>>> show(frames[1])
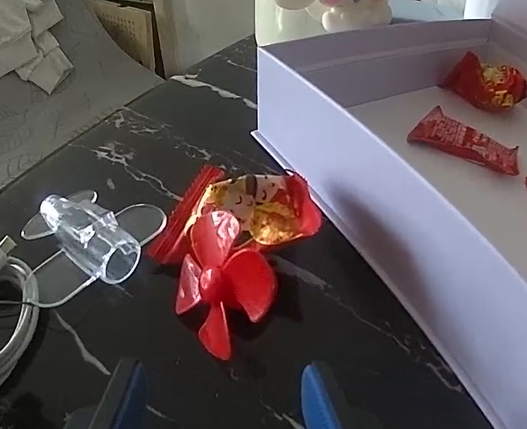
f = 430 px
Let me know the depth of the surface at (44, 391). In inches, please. 5.7 inches.
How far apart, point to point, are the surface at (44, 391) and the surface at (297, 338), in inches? 4.1 inches.
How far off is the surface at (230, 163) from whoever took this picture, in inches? 9.5 inches.
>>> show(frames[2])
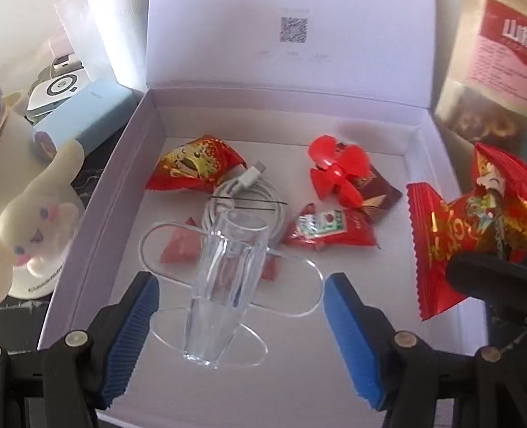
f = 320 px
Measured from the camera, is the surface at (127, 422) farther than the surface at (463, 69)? No.
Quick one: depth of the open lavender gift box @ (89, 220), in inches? 6.4 inches.
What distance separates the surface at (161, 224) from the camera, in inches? 8.6 inches.
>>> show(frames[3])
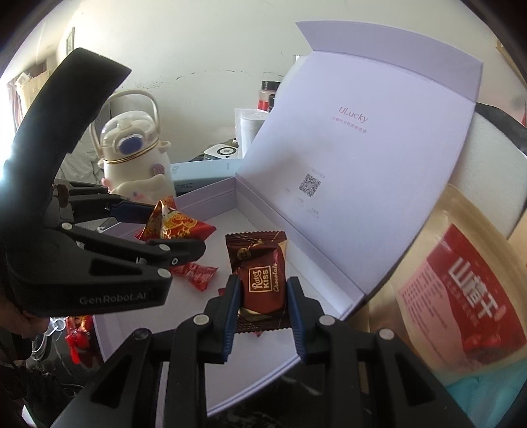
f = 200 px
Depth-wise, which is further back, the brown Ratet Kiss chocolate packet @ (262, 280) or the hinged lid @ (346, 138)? The hinged lid.
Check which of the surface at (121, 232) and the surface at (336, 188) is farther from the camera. The surface at (121, 232).
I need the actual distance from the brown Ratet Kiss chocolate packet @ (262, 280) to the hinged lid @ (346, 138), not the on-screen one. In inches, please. 6.1 inches.
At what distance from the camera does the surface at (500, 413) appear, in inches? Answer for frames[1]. 5.3 inches.
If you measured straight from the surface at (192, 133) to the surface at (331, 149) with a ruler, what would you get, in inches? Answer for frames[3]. 21.5 inches.
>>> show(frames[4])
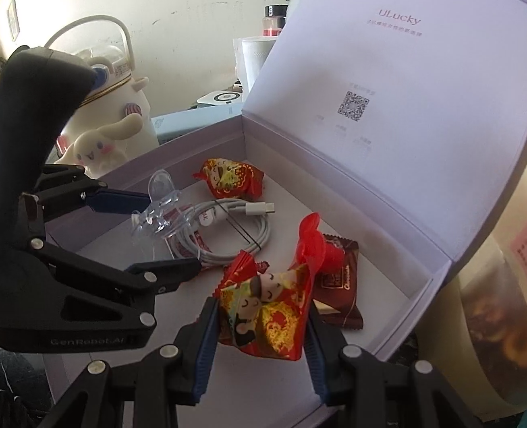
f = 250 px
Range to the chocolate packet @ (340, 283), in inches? 5.9 inches.
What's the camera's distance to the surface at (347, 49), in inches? 6.0 inches.
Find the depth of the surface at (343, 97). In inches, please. 6.3 inches.
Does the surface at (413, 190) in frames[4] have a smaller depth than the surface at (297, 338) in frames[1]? Yes.
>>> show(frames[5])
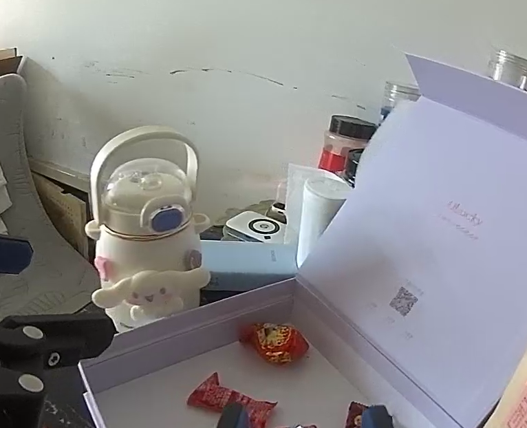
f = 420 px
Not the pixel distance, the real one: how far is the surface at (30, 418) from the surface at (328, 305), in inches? 12.4 inches.
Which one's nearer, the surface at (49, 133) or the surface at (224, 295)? The surface at (224, 295).
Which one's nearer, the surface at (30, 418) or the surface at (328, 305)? The surface at (30, 418).
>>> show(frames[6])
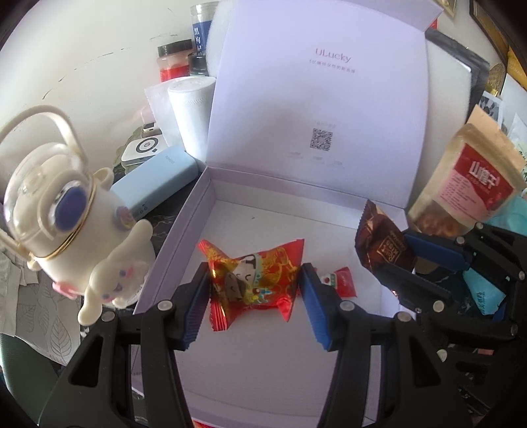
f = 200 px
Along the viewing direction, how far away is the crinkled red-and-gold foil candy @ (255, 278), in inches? 3.9 inches.
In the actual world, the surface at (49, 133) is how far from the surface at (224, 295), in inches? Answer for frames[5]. 32.6 inches.
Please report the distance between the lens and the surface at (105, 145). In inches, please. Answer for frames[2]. 10.5 inches.
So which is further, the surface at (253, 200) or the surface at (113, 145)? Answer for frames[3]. The surface at (253, 200).
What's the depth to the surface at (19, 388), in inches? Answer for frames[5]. 3.5 inches.
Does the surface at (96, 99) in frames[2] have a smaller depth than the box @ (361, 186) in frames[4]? No.
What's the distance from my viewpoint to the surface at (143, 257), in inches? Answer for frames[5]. 13.4 inches.
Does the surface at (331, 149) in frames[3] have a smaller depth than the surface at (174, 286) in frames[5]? Yes.
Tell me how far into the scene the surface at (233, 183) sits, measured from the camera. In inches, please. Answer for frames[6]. 8.6 inches.
